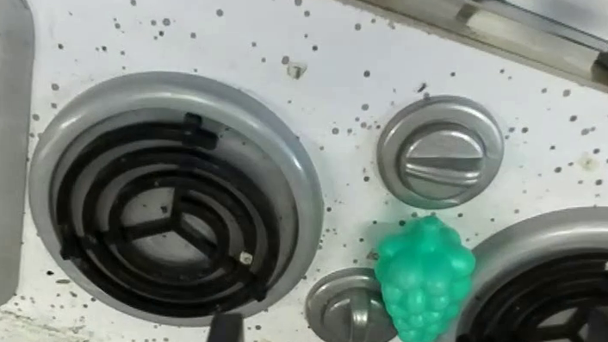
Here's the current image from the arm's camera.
Q1. Which half of the frame is the better place to drop a tool that must not touch the knob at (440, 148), right or left?
A1. left

Q2. To back away from the knob, should the gripper move toward the left or right side of the image?
A2. left

